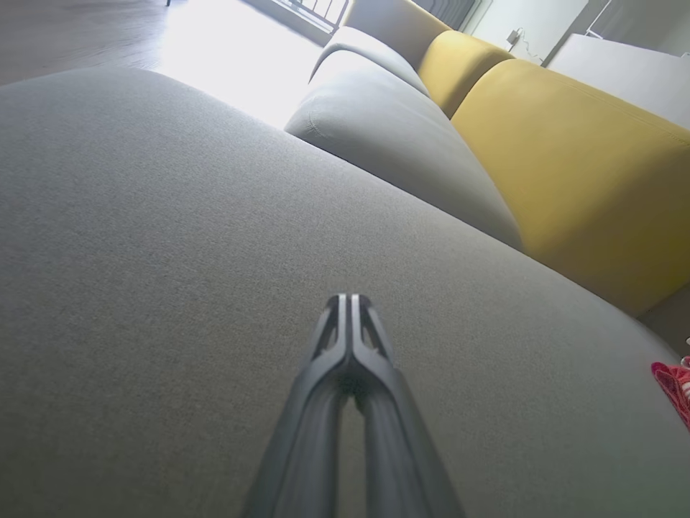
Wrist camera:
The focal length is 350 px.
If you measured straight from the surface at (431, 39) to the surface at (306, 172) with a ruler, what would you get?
I get 81.0 in.
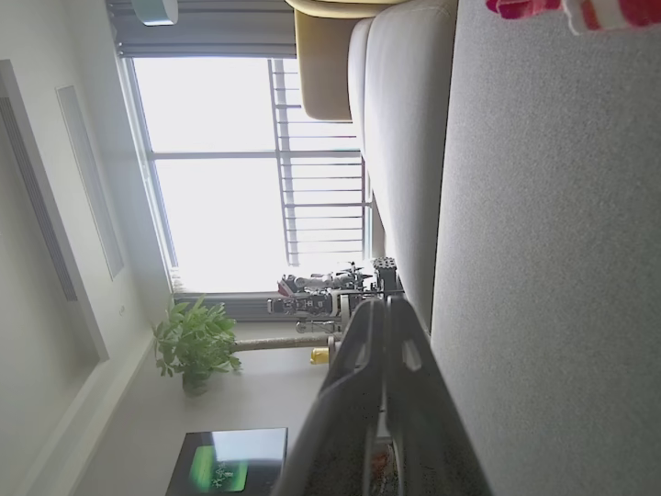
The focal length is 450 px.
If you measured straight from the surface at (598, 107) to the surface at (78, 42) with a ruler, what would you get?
I get 134.1 in.
